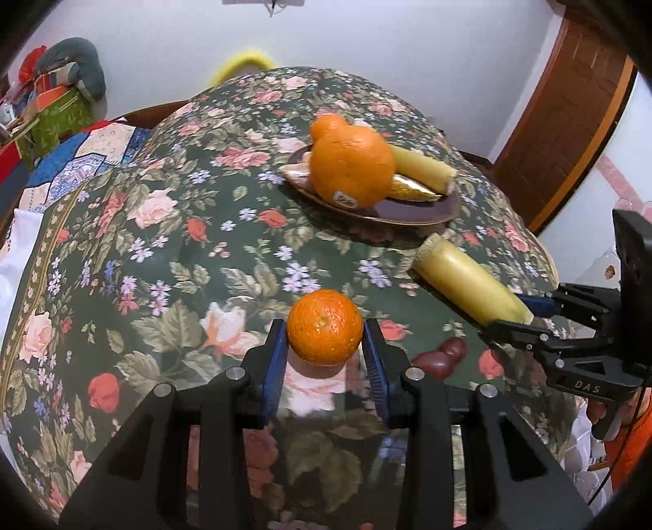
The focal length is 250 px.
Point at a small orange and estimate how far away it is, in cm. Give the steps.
Position in the image: (324, 323)
Edges: (324, 289), (324, 365)
Apparent size = 365 - 289 = 76 px
Real size ≈ 3.5 cm
Depth = focal length · real size / apparent size = 250 · 3.5 / 76 = 11.5 cm
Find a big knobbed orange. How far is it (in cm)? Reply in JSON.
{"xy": [351, 160], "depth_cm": 16.0}
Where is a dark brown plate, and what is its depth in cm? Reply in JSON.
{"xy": [390, 210], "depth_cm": 23.4}
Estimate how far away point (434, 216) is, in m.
0.228
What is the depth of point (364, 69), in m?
1.131
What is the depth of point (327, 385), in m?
0.127
